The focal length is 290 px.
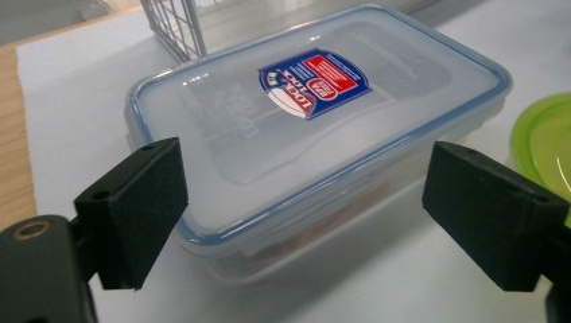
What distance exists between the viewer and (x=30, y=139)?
245mm

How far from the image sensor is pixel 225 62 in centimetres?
18.0

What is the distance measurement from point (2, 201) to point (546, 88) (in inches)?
18.22

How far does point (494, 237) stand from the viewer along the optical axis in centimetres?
7.5

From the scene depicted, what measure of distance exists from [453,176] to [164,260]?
0.16 metres

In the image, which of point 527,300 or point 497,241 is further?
point 527,300

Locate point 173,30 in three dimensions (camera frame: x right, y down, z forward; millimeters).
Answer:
(-118, -138, 304)

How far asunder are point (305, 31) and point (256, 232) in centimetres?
14.2

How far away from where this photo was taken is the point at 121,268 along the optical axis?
70 millimetres

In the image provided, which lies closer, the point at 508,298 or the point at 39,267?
the point at 39,267

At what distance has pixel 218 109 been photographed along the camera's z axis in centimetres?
15.5

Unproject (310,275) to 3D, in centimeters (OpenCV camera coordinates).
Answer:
(1.4, 6.3, 16.3)

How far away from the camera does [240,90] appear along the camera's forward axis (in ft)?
0.53

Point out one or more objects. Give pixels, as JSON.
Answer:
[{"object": "clear lidded box", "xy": [317, 127]}]

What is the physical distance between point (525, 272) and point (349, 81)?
12.1 centimetres

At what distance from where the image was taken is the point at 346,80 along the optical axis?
16.6 cm

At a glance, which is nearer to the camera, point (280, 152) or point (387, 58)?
point (280, 152)

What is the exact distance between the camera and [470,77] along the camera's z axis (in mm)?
164
